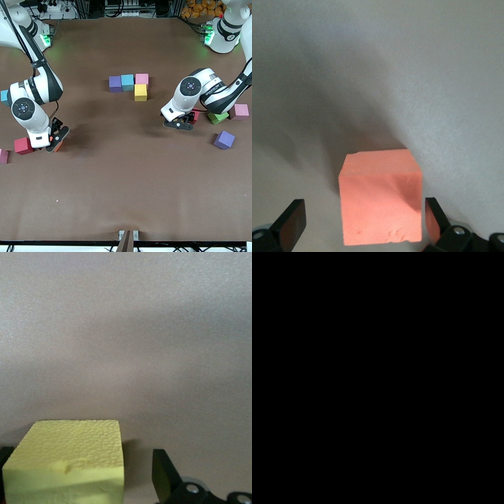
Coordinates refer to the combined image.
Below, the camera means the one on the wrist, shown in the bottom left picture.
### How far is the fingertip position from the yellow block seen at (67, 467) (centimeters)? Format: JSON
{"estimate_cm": 5}

